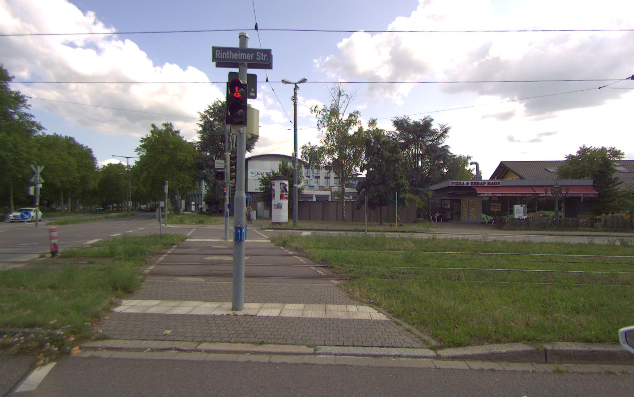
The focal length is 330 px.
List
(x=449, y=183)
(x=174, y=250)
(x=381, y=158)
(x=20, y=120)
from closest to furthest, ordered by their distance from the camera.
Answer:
1. (x=174, y=250)
2. (x=381, y=158)
3. (x=449, y=183)
4. (x=20, y=120)

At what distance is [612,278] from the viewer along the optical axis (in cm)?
681

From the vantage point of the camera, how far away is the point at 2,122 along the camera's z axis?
40.7m

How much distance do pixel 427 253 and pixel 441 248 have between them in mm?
1672

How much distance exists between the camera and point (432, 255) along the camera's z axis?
31.1ft

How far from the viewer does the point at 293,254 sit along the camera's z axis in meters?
9.43

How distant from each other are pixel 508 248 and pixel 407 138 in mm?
48918

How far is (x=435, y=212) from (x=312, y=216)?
14.2 metres

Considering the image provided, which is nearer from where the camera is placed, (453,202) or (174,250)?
(174,250)

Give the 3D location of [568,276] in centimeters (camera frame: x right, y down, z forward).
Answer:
(520, 152, 680)

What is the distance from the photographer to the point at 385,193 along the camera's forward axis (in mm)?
28793

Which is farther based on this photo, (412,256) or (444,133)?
(444,133)

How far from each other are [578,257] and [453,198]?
26.3 metres

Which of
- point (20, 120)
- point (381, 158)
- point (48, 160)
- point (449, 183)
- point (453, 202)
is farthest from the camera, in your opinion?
point (48, 160)

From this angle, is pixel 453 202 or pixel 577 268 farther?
pixel 453 202

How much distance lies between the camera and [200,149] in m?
54.9

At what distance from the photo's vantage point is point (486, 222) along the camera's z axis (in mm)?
29116

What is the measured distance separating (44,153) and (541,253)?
6397 cm

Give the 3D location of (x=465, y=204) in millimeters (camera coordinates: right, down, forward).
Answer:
(14503, 359, 32351)

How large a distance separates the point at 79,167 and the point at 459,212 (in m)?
80.8

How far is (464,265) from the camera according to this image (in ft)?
26.9

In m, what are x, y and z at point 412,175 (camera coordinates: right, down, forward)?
(17.43, -4.65, 60.82)

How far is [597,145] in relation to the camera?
30379mm
